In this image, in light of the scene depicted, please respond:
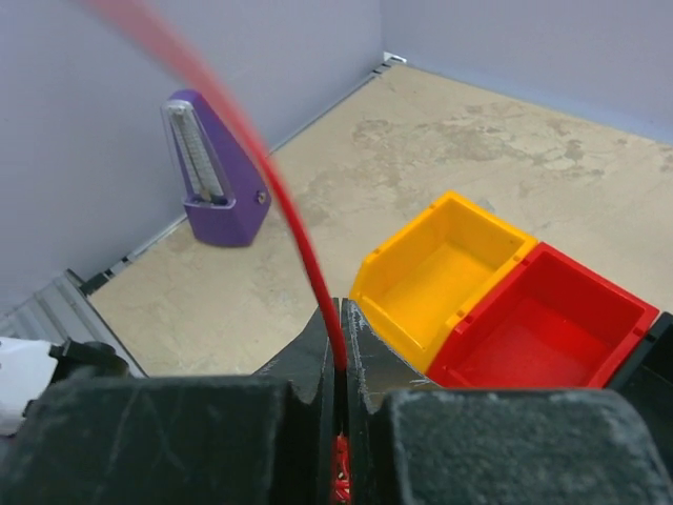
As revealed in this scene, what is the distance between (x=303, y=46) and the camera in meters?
0.73

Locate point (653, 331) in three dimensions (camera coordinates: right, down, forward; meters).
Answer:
(0.266, 0.063, 0.352)

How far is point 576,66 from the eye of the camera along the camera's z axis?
0.64m

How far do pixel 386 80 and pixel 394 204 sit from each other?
1.111 ft

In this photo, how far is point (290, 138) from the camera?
2.472ft

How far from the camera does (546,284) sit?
44.4cm

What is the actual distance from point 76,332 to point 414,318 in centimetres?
44.0

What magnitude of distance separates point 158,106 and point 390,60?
1.663ft

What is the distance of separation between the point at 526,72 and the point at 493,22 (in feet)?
0.32

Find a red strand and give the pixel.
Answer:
(284, 209)

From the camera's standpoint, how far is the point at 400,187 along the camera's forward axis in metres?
0.62

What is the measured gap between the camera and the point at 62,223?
0.57 meters

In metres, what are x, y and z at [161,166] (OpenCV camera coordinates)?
(-0.284, -0.143, 0.638)

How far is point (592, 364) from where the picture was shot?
1.371ft

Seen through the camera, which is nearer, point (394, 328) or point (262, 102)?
point (394, 328)

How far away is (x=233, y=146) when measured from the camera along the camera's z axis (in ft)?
1.77

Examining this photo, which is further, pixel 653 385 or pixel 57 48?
pixel 57 48

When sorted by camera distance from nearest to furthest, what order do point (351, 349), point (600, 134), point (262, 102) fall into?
1. point (351, 349)
2. point (600, 134)
3. point (262, 102)
